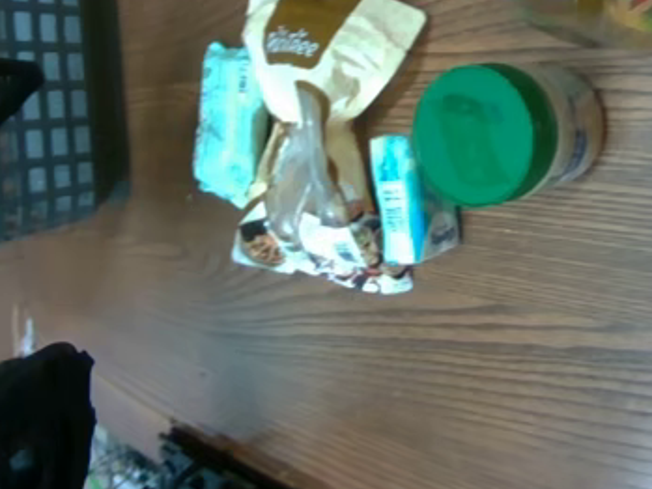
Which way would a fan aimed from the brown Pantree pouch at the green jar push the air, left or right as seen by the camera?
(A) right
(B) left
A

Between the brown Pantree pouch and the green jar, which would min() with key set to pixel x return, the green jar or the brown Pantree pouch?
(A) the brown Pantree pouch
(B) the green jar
A

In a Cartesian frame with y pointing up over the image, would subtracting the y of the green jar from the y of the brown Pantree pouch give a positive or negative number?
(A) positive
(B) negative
A

